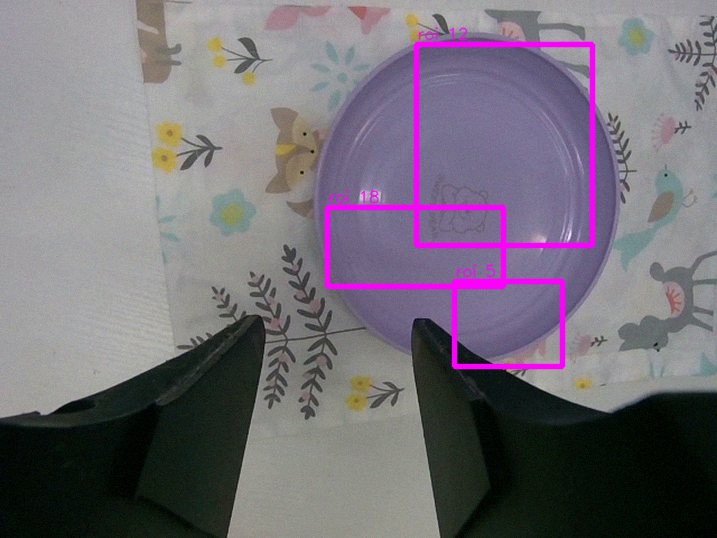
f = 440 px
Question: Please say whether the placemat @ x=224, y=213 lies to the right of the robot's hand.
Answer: no

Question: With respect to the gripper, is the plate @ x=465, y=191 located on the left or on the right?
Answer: Pretty sure it's right.

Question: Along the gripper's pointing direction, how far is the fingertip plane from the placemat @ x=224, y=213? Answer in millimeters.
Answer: Something like 110 millimeters.

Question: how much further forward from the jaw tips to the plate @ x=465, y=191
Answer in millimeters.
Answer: Roughly 141 millimeters ahead of the tips.

